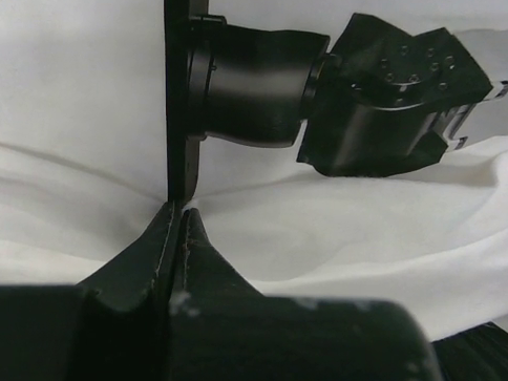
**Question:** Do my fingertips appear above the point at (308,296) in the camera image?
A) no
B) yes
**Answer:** B

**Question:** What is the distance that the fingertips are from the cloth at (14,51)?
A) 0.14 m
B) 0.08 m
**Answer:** B

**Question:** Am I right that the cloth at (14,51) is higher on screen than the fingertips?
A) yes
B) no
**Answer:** A

